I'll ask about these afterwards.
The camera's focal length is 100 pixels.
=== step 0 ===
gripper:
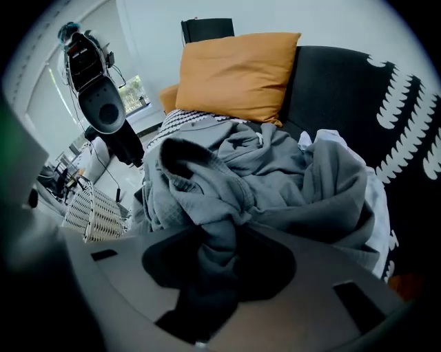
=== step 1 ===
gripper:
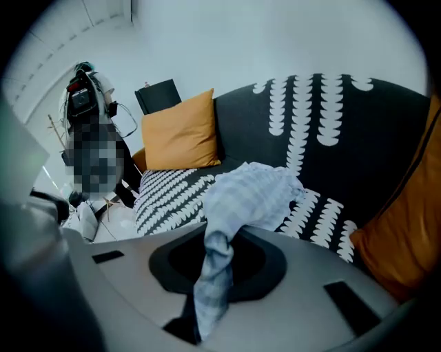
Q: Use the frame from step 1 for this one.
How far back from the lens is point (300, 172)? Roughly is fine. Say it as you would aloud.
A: two hundred forty-four millimetres
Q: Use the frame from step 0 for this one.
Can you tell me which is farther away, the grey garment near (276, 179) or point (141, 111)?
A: point (141, 111)
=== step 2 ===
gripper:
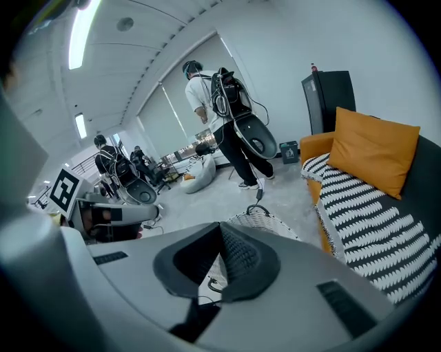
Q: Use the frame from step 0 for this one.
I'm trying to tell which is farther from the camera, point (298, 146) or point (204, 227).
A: point (298, 146)
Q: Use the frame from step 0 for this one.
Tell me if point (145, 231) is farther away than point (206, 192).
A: yes
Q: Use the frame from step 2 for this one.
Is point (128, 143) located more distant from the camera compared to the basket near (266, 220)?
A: yes
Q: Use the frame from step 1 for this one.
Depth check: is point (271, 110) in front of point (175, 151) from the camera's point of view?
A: yes
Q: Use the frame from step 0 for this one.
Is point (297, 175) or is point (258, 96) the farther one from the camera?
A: point (258, 96)
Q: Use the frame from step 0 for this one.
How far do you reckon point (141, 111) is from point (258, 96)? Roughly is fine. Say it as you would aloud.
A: one thousand seven hundred fifty-five millimetres
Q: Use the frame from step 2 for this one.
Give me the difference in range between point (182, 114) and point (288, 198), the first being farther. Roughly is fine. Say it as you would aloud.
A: one thousand two hundred fifty-six millimetres
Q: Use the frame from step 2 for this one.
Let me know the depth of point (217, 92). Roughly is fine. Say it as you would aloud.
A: seven hundred sixty-one millimetres
